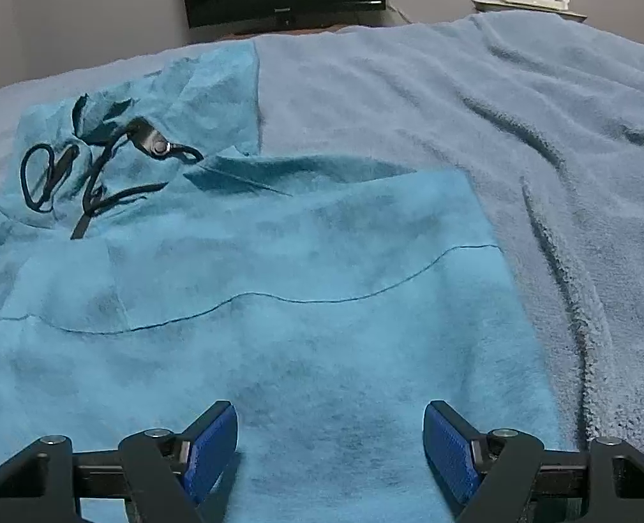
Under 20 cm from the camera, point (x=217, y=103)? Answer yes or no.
no
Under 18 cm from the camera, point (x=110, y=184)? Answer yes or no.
no
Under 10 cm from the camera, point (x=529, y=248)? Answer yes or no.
no
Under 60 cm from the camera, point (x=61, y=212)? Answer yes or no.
yes
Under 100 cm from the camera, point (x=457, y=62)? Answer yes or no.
yes
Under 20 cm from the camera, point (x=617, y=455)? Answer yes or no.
yes
